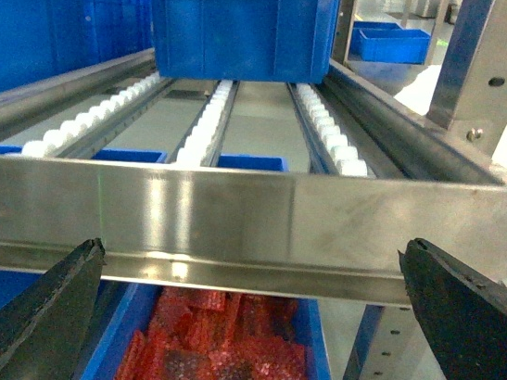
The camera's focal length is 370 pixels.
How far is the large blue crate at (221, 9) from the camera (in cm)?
64.5
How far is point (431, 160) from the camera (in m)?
0.316
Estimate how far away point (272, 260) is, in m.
0.261
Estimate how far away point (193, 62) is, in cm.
69.3
